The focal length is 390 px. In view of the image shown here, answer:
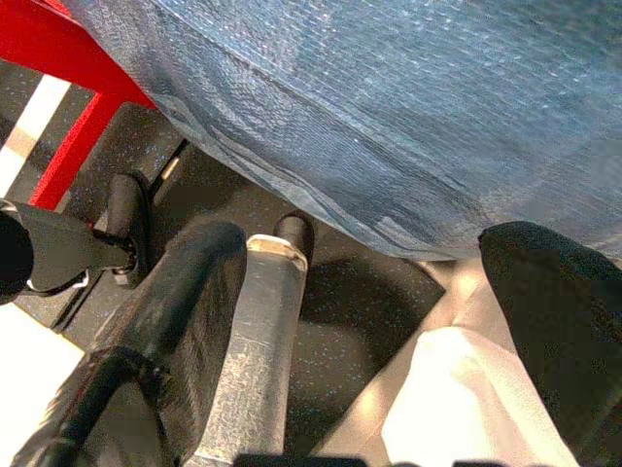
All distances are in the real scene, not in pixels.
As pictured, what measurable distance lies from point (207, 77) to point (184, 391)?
0.160 m

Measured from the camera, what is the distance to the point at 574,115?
0.315ft

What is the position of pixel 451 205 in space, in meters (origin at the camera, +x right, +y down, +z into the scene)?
(0.059, -0.009, 0.164)

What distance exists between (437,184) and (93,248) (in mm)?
497

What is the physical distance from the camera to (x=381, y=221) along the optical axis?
0.232 metres

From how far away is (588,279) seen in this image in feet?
0.219

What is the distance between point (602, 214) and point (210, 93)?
177 mm

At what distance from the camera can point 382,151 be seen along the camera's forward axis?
0.148 metres

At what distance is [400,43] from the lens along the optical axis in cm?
10.1

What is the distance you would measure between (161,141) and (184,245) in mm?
673

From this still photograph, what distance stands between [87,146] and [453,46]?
0.602 meters

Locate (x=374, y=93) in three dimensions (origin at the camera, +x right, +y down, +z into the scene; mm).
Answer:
(20, -42, 122)

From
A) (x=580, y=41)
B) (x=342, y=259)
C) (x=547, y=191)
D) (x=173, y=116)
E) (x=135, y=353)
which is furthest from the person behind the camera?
(x=342, y=259)

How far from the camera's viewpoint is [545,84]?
0.092 meters

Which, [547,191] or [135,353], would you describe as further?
[547,191]

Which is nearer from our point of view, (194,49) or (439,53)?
(439,53)

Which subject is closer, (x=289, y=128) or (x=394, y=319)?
(x=289, y=128)

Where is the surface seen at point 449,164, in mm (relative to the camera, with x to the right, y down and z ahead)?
(48, -22, 135)

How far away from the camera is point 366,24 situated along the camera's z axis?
10.1 cm

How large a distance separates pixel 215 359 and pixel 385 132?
0.314ft

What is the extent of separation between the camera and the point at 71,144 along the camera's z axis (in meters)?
0.550

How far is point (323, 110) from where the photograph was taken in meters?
0.146

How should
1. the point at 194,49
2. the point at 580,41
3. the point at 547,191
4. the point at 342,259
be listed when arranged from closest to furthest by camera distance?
1. the point at 580,41
2. the point at 547,191
3. the point at 194,49
4. the point at 342,259
